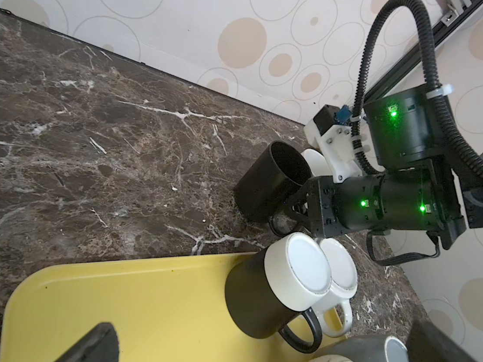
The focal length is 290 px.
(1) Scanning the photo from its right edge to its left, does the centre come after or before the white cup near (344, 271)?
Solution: After.
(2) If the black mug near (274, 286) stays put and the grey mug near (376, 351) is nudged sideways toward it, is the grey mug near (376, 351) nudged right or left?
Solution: Left.
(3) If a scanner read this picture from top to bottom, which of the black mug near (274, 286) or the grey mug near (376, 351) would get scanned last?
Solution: The grey mug.
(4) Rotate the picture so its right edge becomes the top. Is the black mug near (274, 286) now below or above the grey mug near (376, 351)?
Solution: Below.
